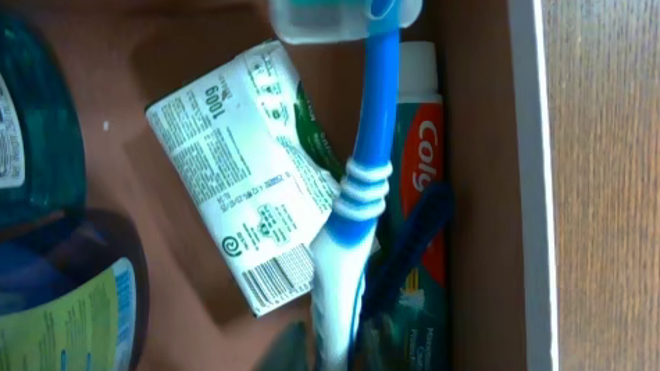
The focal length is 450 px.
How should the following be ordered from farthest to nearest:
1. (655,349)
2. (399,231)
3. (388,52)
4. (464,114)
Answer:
(655,349)
(399,231)
(464,114)
(388,52)

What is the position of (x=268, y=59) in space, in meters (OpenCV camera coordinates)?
(-0.021, -0.043, 0.154)

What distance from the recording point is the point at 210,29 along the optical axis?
0.183m

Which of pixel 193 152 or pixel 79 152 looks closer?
pixel 193 152

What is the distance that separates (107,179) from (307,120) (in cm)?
9.3

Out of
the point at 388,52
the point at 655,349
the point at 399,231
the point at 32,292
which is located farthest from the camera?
the point at 655,349

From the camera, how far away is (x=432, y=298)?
0.172 m

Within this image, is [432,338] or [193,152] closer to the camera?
[193,152]

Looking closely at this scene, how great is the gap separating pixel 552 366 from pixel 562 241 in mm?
103

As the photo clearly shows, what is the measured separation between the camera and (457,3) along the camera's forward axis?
0.461 ft

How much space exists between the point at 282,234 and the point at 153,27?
0.337 ft

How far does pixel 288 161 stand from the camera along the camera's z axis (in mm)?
152

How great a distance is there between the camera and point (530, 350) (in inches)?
4.19

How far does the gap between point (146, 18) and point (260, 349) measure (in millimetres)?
146

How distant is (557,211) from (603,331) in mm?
56

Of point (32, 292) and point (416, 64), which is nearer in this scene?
point (32, 292)

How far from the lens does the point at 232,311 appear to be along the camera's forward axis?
0.193 meters

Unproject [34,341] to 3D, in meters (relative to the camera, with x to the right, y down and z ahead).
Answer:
(-0.077, 0.040, 0.118)

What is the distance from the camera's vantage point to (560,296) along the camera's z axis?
190 millimetres

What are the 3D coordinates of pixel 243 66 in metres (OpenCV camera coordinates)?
(-0.029, -0.040, 0.153)

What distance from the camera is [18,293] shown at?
4.69 inches

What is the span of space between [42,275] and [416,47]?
0.463 feet

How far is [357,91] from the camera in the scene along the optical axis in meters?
0.183
